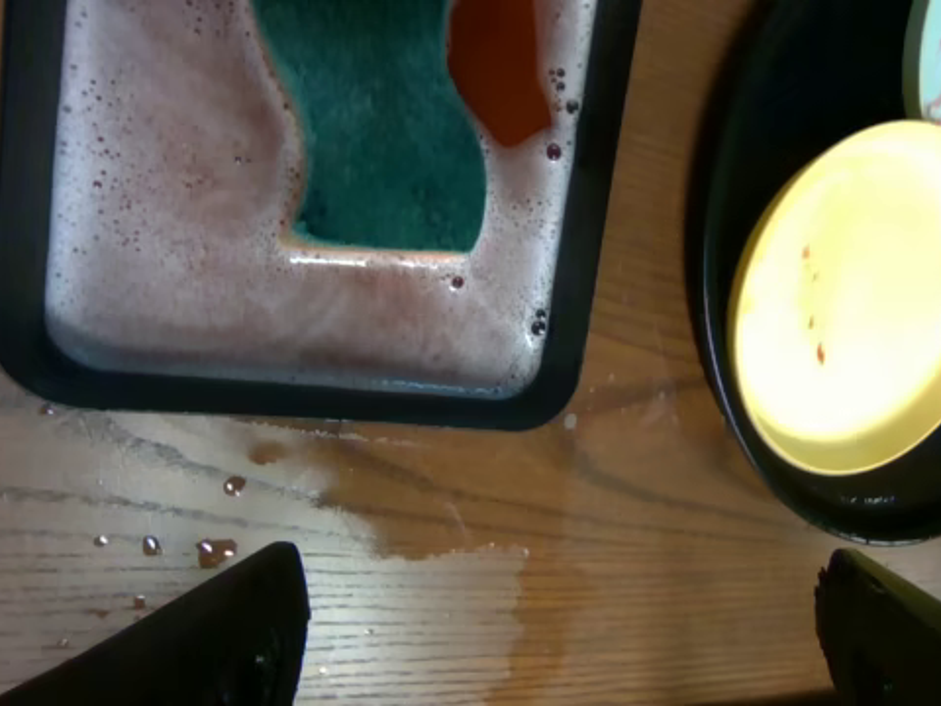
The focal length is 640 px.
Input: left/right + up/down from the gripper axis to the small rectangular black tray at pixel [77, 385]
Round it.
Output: Left 6 inches, down 1 inch
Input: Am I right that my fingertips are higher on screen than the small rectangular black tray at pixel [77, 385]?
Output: No
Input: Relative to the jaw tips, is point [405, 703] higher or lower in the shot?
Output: Lower
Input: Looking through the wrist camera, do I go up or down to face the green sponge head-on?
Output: Up
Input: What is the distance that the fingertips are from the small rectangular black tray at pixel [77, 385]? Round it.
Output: Approx. 8 inches
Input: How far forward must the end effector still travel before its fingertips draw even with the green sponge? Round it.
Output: Approx. 6 inches
